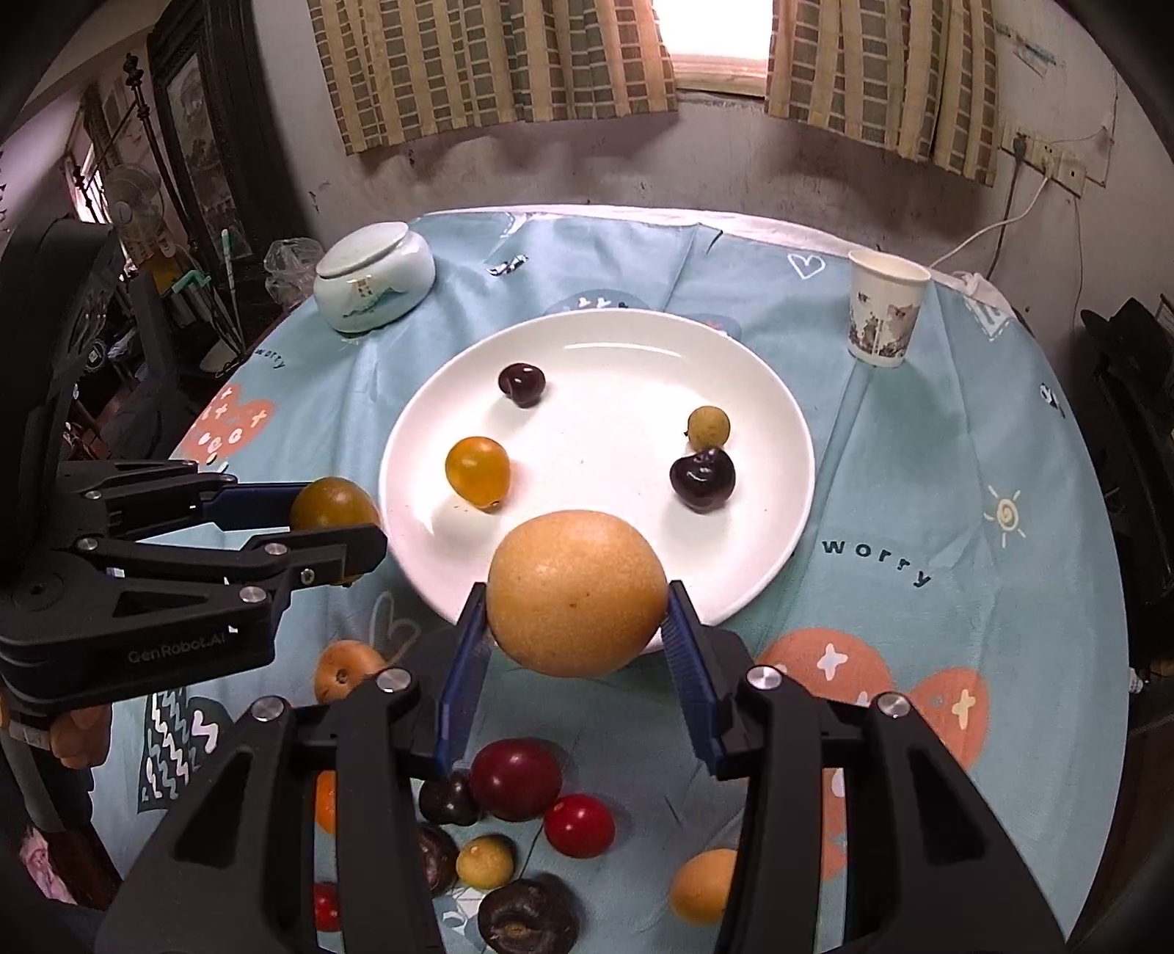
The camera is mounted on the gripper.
Need to know the nearer one: the plate near [601, 439] or the large tan round fruit near [577, 597].
A) the plate
B) the large tan round fruit
-> B) the large tan round fruit
How far is the dark fruit near [703, 478] from me, looking through this camera?
A) 6.1 inches
B) 9.1 inches
-> B) 9.1 inches
Quick check: width of the large tan round fruit near [577, 597]?
A) 3.2 inches
B) 1.7 inches
-> B) 1.7 inches
Is the dark fruit near [703, 478]'s width under 3.1 inches?
A) No
B) Yes
-> B) Yes
